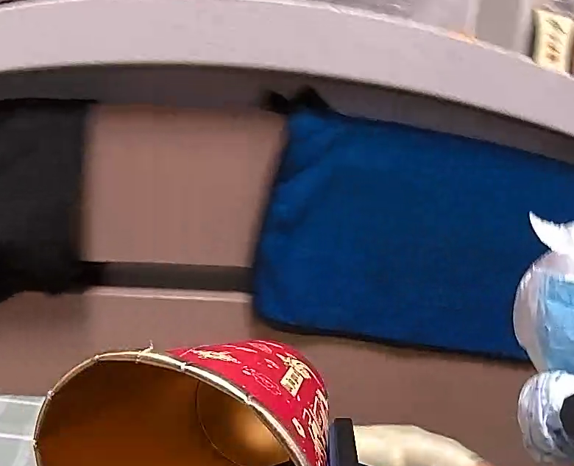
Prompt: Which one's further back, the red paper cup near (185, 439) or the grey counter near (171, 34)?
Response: the grey counter

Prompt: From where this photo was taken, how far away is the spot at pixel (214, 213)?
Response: 35.3 cm

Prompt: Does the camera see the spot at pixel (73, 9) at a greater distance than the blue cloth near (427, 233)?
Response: no

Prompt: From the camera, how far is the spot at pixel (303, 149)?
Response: 33.6 cm

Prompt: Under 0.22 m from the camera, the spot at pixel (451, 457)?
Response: no

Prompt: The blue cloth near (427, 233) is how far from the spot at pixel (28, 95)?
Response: 34.9 cm

